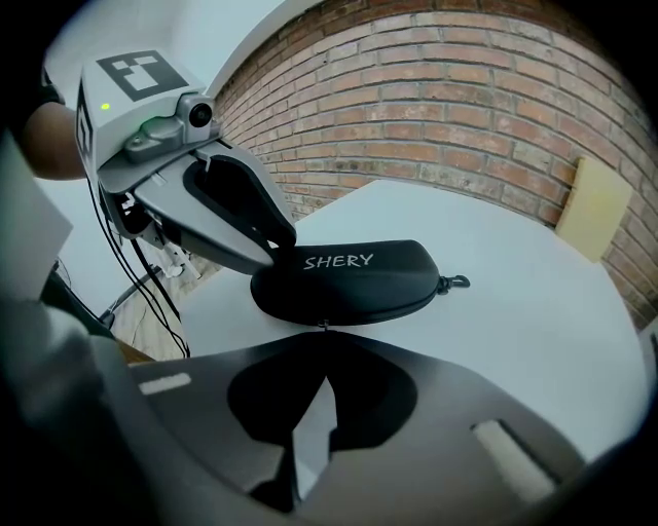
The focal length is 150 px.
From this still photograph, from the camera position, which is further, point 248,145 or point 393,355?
point 248,145

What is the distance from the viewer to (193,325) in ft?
0.44

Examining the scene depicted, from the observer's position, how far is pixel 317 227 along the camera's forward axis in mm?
269

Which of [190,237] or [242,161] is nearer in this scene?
[190,237]

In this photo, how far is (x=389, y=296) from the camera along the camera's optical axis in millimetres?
98

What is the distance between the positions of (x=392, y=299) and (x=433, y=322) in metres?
0.07

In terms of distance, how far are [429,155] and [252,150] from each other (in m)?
1.00

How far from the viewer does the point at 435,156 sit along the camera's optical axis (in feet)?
1.11

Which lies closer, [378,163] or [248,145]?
[378,163]

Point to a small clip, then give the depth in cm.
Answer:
[452, 282], 13.9 cm

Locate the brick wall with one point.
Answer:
(464, 112)

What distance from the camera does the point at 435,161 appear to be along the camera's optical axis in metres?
0.35

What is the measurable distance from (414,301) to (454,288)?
0.09 meters

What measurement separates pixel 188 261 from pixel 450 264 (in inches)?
78.68

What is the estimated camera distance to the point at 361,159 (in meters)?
0.49

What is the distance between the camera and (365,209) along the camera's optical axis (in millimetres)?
309

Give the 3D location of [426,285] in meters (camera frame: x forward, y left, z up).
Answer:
(0.102, -0.071, -0.020)

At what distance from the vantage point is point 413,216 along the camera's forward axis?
270mm

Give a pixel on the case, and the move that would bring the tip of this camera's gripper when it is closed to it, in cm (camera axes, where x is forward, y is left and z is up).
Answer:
(344, 279), offset (0.7, -1.9, 3.7)

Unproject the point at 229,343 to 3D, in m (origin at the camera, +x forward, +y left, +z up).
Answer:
(0.120, 0.093, -0.081)
